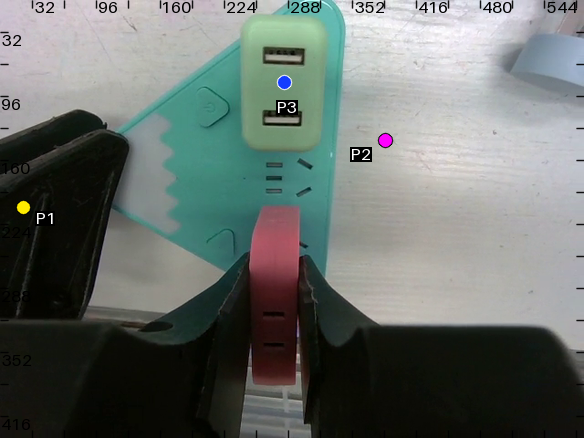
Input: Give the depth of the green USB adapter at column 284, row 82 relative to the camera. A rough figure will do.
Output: 11 centimetres
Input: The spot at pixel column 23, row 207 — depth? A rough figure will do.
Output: 13 centimetres
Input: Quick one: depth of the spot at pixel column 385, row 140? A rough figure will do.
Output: 19 centimetres
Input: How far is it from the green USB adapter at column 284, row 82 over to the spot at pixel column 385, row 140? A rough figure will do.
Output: 9 centimetres
